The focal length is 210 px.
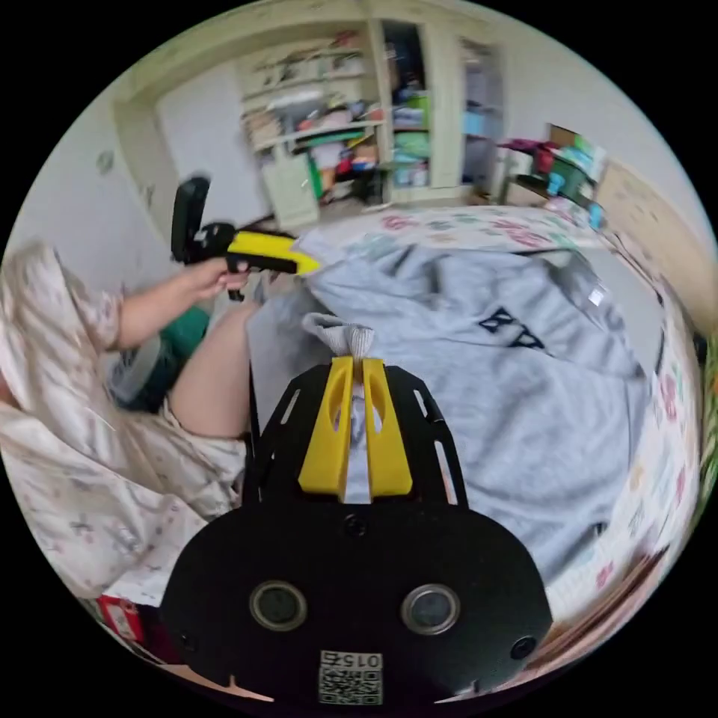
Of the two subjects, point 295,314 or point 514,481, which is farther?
point 295,314

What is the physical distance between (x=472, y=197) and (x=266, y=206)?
256.3cm

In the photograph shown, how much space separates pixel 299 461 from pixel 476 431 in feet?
0.795

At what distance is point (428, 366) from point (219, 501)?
43.2cm

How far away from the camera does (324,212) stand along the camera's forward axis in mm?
2042

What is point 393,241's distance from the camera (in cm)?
51.3

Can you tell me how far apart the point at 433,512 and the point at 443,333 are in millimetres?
295

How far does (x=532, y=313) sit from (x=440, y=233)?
364mm

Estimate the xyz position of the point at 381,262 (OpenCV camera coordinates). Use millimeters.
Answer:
(49, -229, 445)

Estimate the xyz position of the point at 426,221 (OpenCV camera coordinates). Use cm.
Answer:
(22.0, -46.8, 58.3)

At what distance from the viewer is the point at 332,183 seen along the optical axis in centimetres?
183.9

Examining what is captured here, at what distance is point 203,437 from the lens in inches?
13.71

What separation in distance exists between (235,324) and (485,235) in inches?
28.82

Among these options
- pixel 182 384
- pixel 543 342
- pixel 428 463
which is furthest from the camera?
pixel 182 384

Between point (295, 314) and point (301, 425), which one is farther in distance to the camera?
point (295, 314)

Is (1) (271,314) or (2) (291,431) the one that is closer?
(2) (291,431)

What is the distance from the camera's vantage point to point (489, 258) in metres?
0.417

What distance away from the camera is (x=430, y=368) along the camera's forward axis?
29.0 cm

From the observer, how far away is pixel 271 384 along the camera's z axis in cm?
30.9

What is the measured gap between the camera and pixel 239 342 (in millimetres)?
381

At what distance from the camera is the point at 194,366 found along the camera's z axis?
1.209 feet

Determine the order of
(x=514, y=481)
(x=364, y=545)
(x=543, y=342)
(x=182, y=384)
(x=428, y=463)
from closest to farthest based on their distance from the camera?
1. (x=364, y=545)
2. (x=428, y=463)
3. (x=514, y=481)
4. (x=543, y=342)
5. (x=182, y=384)

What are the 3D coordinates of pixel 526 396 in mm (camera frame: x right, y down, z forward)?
(235, 45, 240)
